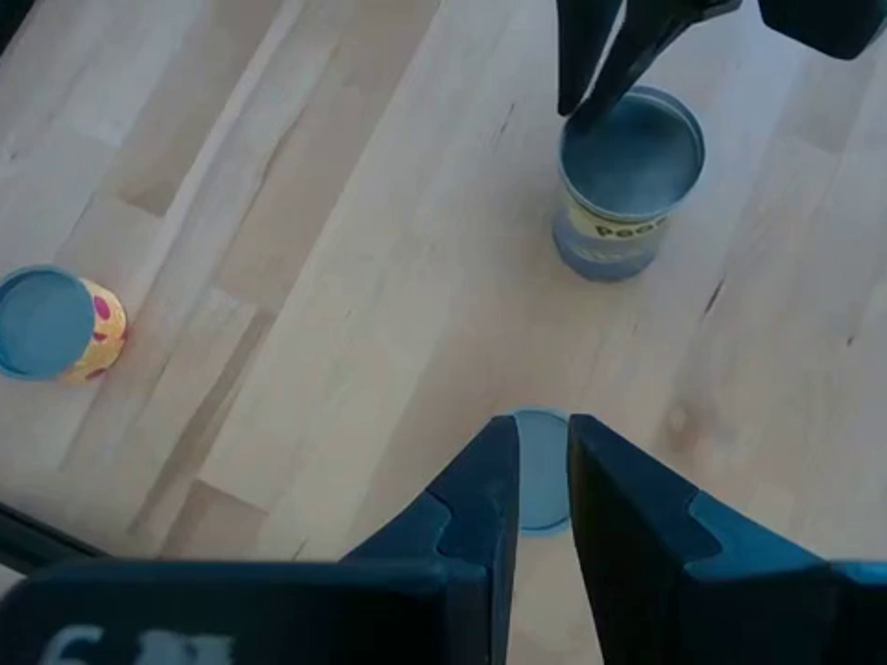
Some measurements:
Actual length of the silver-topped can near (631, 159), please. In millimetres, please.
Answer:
Estimated 109 millimetres.
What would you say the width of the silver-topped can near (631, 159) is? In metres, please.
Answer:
It measures about 0.059 metres.
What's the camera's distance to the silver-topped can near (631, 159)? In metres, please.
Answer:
The silver-topped can near (631, 159) sits about 0.280 metres away.
